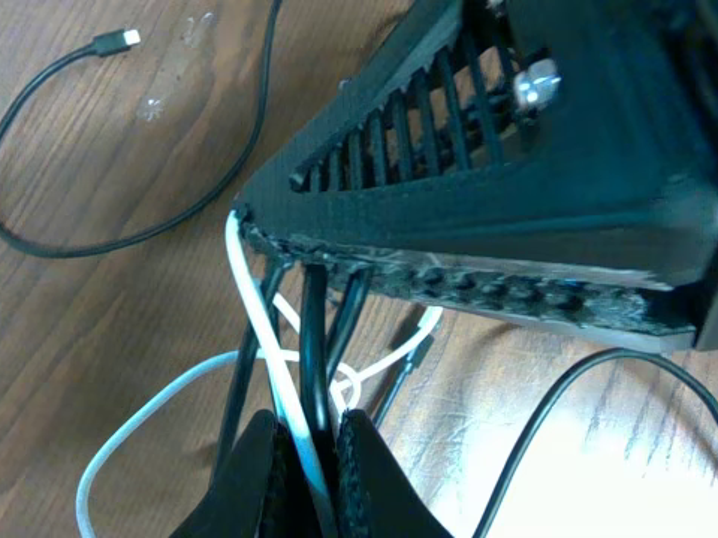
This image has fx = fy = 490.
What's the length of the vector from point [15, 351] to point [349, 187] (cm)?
about 24.7 cm
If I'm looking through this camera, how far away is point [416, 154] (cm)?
about 8.1 cm
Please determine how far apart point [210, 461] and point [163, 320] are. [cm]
about 7.6 cm
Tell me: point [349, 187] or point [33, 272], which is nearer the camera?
point [349, 187]
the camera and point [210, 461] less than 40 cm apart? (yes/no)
yes
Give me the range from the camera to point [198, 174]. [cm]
about 27.1 cm
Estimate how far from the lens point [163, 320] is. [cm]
about 25.0 cm
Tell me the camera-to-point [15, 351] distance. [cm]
about 24.5 cm
